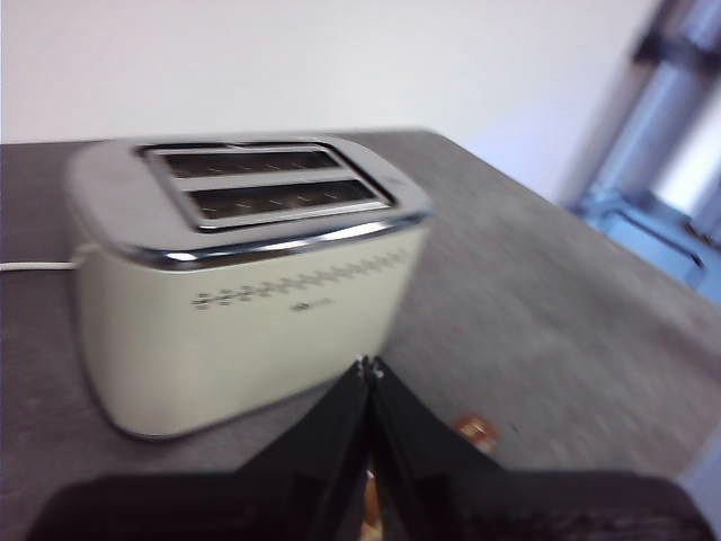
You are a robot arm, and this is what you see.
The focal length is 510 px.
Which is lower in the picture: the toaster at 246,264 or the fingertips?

the fingertips

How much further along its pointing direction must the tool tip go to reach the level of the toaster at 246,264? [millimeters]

169

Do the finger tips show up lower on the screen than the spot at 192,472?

no

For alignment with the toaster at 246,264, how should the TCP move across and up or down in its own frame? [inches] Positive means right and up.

[-2.9, -1.2]

